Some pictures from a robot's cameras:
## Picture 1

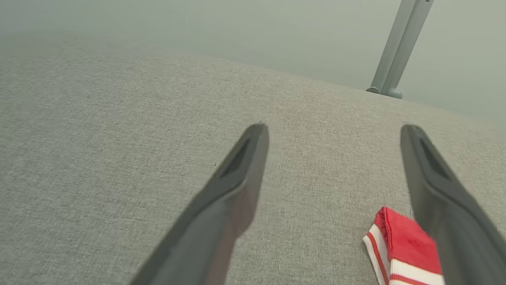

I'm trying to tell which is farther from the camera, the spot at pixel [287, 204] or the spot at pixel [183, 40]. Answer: The spot at pixel [183, 40].
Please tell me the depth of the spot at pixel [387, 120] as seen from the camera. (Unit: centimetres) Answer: 39 cm.
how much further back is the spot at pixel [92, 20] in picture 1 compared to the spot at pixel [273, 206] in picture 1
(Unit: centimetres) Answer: 53 cm.
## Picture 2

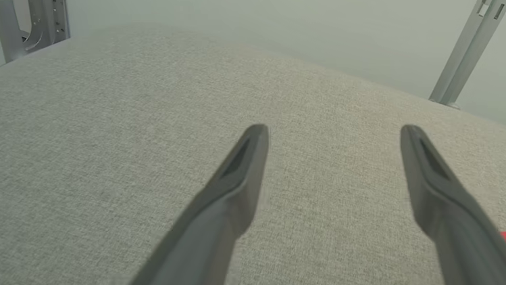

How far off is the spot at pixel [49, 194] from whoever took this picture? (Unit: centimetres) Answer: 24 cm.
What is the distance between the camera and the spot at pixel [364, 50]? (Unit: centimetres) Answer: 74 cm.
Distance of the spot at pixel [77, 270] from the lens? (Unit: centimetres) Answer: 21 cm.
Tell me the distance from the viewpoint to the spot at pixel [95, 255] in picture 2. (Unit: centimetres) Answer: 22 cm.
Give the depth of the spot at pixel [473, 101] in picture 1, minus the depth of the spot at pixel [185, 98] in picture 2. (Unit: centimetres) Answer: 42 cm.
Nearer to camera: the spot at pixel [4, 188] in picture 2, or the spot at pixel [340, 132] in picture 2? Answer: The spot at pixel [4, 188] in picture 2.
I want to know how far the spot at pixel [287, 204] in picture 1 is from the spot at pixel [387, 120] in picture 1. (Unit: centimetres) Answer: 20 cm.
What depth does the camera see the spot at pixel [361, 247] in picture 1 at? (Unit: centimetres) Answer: 24 cm.
